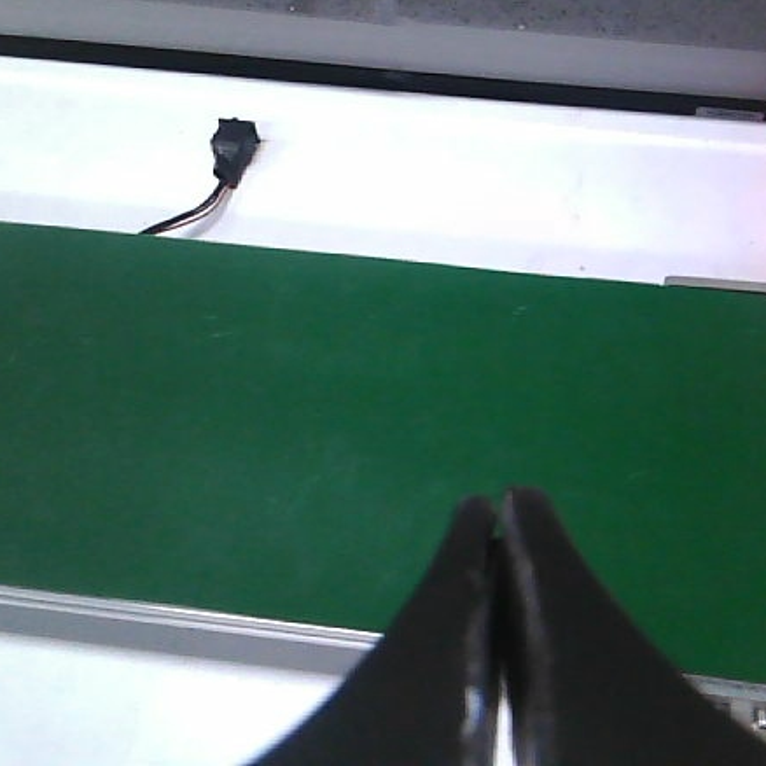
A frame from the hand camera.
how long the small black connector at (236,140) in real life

approximately 36 millimeters

